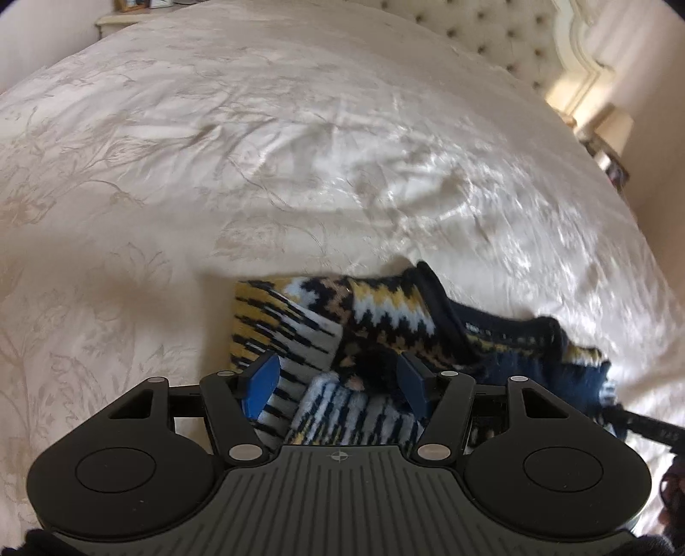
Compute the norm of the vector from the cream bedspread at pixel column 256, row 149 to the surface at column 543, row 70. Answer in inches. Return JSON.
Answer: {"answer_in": 63.4}
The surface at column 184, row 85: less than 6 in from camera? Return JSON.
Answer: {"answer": false}
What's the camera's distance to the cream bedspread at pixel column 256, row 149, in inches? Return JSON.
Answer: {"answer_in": 12.5}
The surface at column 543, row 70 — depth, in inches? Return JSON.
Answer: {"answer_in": 41.4}
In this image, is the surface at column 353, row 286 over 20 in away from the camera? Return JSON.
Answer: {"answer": false}
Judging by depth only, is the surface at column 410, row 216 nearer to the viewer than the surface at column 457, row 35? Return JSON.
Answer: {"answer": true}
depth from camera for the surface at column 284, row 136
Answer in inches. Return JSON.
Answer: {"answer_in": 13.8}
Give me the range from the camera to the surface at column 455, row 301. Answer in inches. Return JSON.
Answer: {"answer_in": 11.5}
